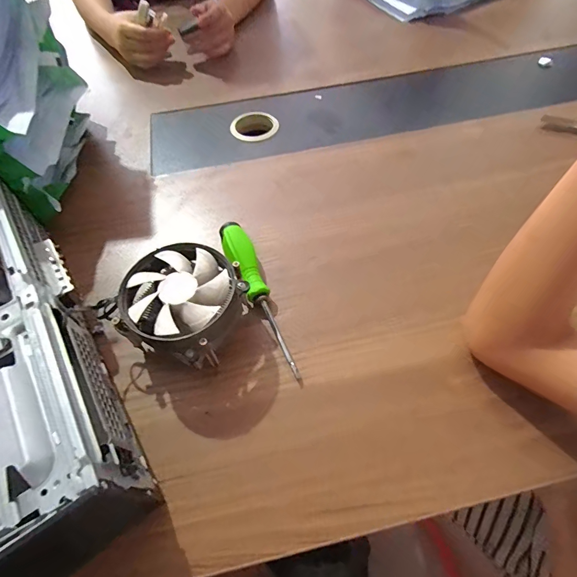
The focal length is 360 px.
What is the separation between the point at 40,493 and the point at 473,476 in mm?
295

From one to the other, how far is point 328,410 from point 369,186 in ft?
0.919

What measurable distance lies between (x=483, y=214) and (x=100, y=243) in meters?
0.434

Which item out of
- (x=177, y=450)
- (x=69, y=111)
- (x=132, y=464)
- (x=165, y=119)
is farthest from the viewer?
(x=165, y=119)

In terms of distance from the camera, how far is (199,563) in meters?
0.252

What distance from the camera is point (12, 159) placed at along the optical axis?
369 millimetres

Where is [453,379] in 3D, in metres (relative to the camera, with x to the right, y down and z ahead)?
(0.142, 0.078, 0.308)

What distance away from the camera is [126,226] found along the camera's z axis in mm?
430

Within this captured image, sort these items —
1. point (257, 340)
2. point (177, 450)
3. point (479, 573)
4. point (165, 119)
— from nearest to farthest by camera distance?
point (177, 450)
point (257, 340)
point (165, 119)
point (479, 573)

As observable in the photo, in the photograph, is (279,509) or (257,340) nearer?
(279,509)

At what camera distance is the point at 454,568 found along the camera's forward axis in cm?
87.1

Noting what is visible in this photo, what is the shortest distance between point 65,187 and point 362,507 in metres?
0.482

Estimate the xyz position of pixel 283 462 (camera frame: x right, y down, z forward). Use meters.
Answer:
(-0.004, 0.137, 0.283)

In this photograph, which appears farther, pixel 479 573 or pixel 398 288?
pixel 479 573

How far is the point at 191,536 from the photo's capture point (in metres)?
0.261

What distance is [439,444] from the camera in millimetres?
284

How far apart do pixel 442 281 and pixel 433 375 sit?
98mm

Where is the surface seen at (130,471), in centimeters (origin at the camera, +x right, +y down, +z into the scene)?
(-10.5, 12.2, 24.0)

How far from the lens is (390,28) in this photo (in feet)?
2.339

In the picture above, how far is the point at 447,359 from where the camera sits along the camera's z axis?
0.318 meters

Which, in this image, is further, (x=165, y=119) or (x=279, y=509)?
(x=165, y=119)

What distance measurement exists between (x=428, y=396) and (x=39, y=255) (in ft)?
1.199

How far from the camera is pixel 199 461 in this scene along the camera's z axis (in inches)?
11.27
